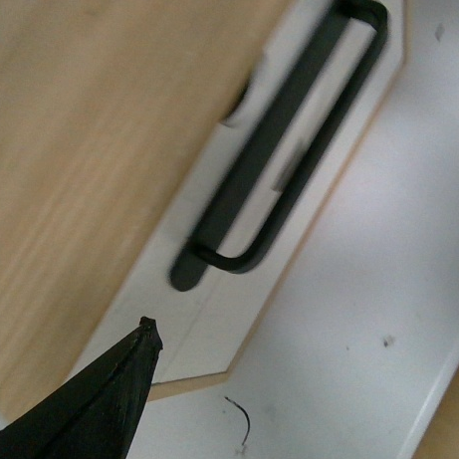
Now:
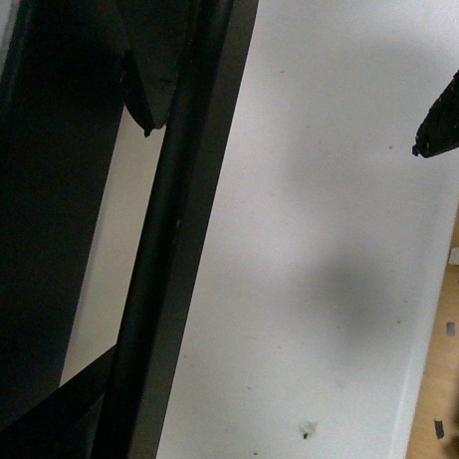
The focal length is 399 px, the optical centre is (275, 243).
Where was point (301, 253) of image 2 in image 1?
[414, 227]
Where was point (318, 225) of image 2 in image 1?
[430, 213]
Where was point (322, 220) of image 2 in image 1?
[433, 211]
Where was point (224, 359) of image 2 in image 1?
[343, 281]
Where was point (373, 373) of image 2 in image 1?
[443, 316]
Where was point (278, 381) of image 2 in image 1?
[376, 304]
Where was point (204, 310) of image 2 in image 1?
[338, 247]
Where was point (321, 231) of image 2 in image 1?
[431, 217]
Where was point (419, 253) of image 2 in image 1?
out of view
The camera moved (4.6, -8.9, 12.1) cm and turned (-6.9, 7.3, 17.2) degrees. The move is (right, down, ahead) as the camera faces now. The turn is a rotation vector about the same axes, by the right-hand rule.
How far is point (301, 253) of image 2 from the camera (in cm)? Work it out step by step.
Same point in image 1: (414, 227)
Lens distortion: small
With the camera's turn undone = (414, 227) rotated by (6.9, -7.3, -17.2) degrees = (344, 148)
Shift in y = 148 - 253 = -105 px
Pixels from centre = 148 - 243 = -95 px
Depth = (focal length · move down - pixels from centre · move ahead) / shift = (399 · (-8.9) - (-95) · 12.1) / (-105) = (-3551.1 - (-1149.5)) / (-105) = -2401.6 / (-105) = 22.9 cm
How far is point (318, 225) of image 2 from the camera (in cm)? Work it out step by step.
Same point in image 1: (430, 213)
Lens distortion: small
With the camera's turn undone = (430, 213) rotated by (6.9, -7.3, -17.2) degrees = (355, 130)
Shift in y = 130 - 225 = -95 px
Pixels from centre = 130 - 243 = -113 px
Depth = (focal length · move down - pixels from centre · move ahead) / shift = (399 · (-8.9) - (-113) · 12.1) / (-95) = (-3551.1 - (-1367.3)) / (-95) = -2183.8 / (-95) = 23.0 cm
